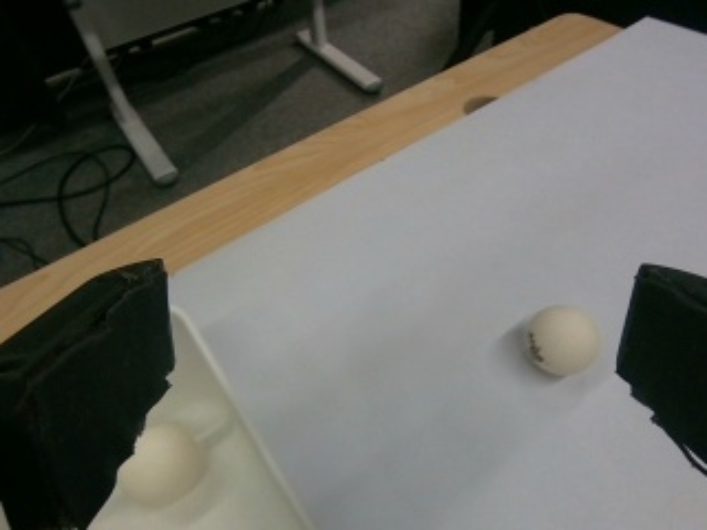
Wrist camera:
The real-world distance between the tray @ (x=233, y=486) and the sheet @ (x=425, y=308) is approximately 15.7 cm.
The depth at the tray @ (x=233, y=486) is 25.1 cm.
Weighing the spot at pixel (x=184, y=272) against the spot at pixel (x=606, y=319) for camera distance, the nearer is the spot at pixel (x=606, y=319).
Relative to the camera, the spot at pixel (x=659, y=288) sits at a depth of 8.1 cm.
Looking through the camera, the sheet @ (x=425, y=308) is about 31.8 cm away.
